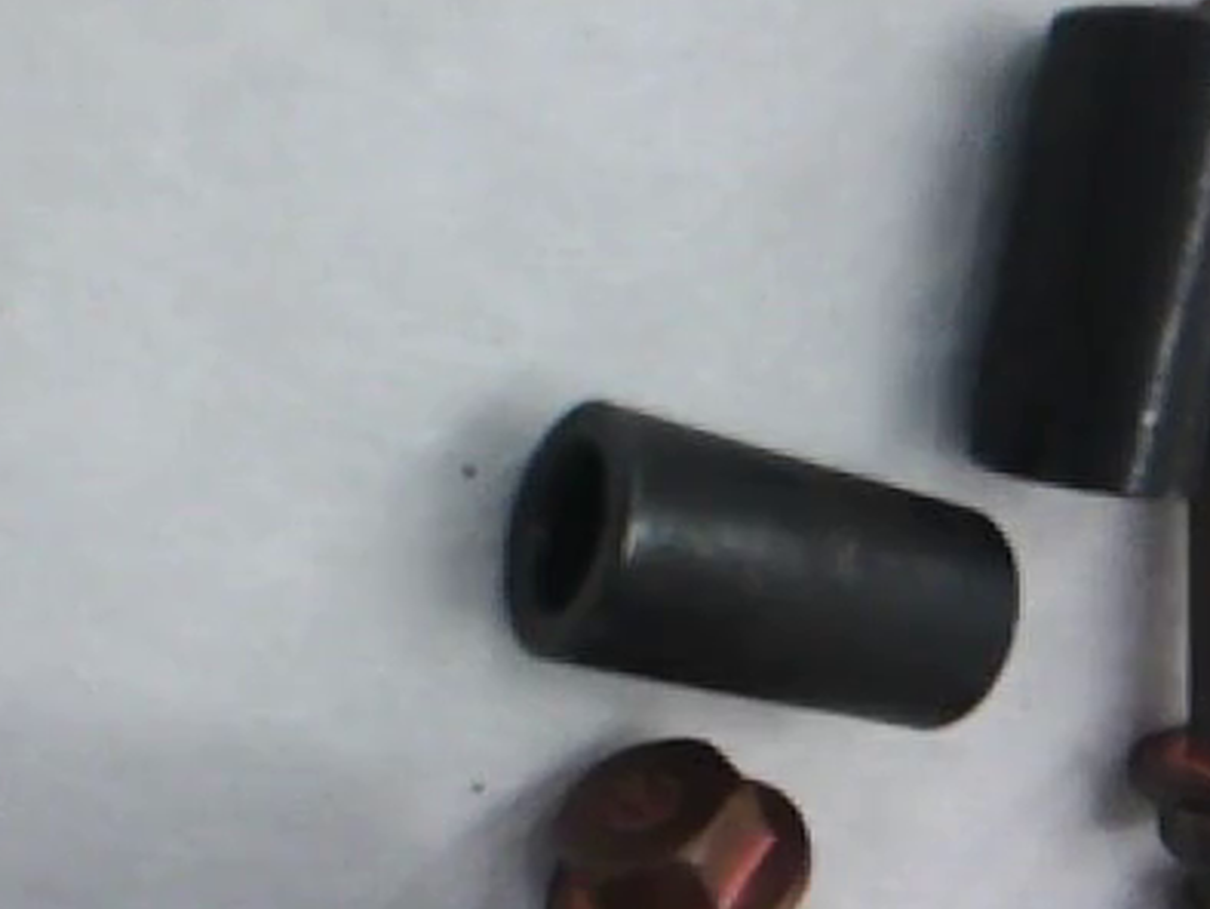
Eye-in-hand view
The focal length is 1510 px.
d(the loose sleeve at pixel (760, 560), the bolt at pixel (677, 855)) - 2 cm
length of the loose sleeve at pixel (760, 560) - 4 cm
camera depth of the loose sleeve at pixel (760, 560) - 10 cm
